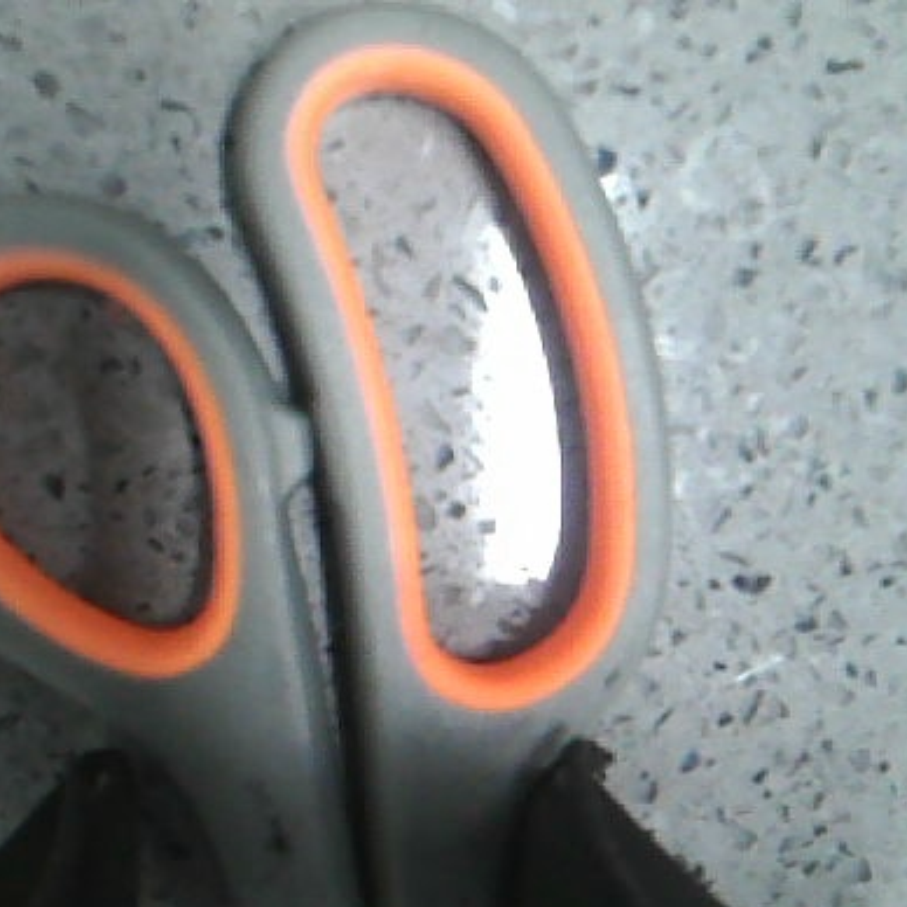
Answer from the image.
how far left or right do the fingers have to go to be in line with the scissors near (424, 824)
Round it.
right 1 cm
